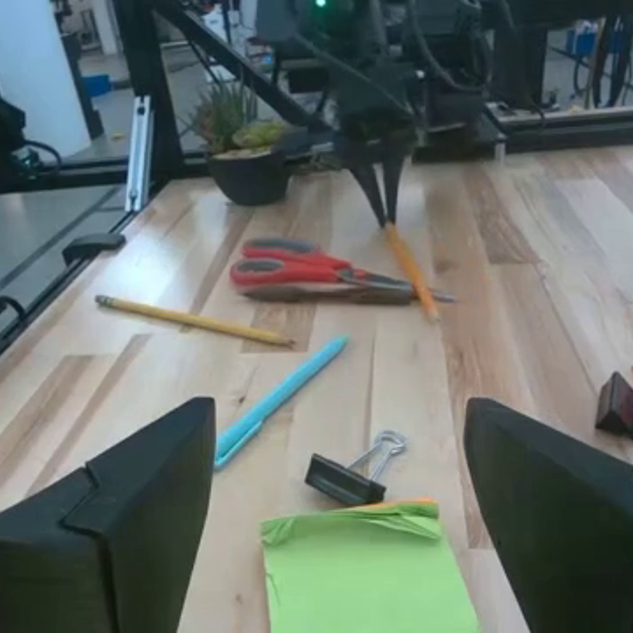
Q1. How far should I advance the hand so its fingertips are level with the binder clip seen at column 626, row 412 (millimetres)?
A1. In the gripper's forward direction, the gap from the tips to the binder clip seen at column 626, row 412 measures 151mm.

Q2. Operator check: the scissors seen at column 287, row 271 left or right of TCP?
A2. To reach the scissors seen at column 287, row 271, the hand has to go left.

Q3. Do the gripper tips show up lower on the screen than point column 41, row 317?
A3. Yes.

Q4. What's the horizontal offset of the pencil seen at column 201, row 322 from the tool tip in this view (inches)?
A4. Lining my fingers up with the pencil seen at column 201, row 322 takes a sideways move of 2.9in to the left.

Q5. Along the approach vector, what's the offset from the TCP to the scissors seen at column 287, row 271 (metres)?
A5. Along the tool axis, the scissors seen at column 287, row 271 sits beyond the tool tip by 0.348m.

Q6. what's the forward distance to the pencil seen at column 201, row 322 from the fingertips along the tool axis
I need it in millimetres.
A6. In the pointing direction, the distance still to close between the jaws and the pencil seen at column 201, row 322 is 298mm.

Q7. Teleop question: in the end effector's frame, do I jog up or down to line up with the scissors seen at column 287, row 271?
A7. To aim directly at the scissors seen at column 287, row 271, the end effector must shift, in its own frame, down.

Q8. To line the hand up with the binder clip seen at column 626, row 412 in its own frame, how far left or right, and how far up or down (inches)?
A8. The in-plane displacement from the gripper axis to the binder clip seen at column 626, row 412 amounts to 6.2in to the right and 3.4in down.

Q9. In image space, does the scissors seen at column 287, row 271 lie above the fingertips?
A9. Yes.

